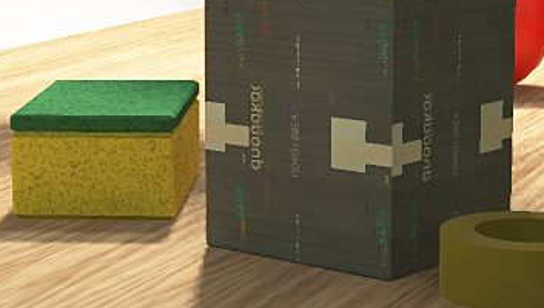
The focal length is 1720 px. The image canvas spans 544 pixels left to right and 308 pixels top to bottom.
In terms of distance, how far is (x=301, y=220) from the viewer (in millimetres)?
542

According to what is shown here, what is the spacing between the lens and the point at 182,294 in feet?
1.671

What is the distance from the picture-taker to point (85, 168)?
60.4cm

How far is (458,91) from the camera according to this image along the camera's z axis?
0.540 m

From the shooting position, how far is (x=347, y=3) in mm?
518

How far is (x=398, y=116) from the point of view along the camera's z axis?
20.31 inches
